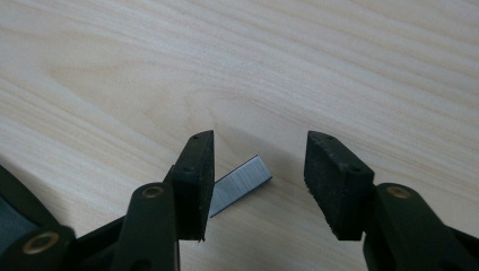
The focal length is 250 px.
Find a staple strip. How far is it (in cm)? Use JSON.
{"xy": [241, 186], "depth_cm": 11.2}
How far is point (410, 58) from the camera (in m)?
0.132
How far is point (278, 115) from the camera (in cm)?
12.8
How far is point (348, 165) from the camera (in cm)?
7.1
